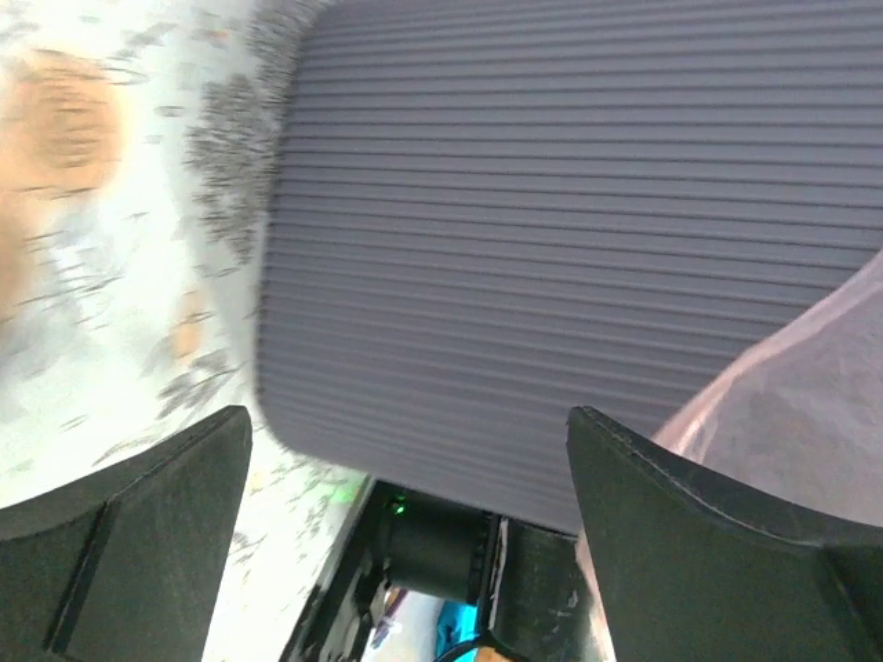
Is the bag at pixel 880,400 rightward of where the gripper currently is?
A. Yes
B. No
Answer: A
